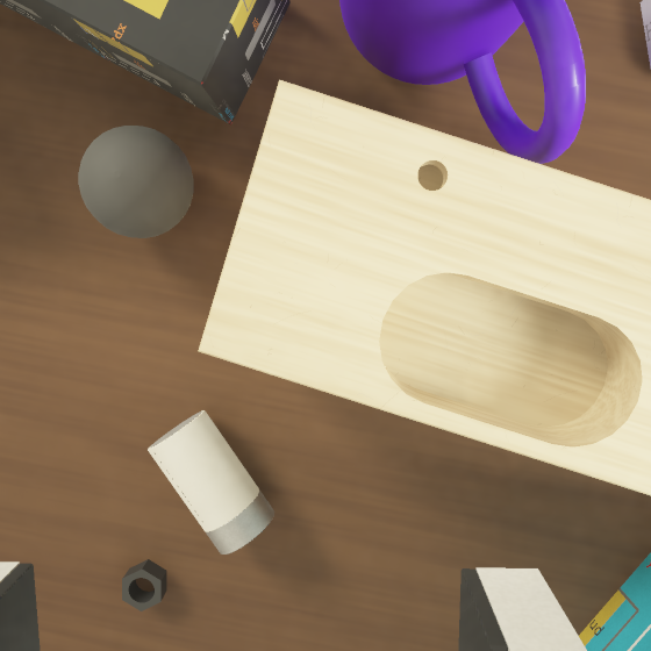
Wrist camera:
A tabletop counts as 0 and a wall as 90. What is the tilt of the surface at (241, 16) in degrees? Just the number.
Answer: 88
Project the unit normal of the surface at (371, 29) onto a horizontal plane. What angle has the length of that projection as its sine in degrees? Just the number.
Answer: 88
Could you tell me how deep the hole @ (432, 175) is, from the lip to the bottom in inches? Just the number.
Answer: 0.3
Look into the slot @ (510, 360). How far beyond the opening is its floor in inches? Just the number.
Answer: 0.8
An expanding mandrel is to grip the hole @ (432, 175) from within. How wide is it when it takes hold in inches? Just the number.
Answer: 0.3
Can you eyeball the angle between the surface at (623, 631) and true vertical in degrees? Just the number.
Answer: 0
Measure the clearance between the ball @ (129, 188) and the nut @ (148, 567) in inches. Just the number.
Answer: 5.3
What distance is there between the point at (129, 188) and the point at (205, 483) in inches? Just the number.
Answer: 4.3
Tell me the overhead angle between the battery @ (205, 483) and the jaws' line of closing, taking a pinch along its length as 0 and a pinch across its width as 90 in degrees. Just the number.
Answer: 57
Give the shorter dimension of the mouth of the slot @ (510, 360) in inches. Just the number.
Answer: 1.5
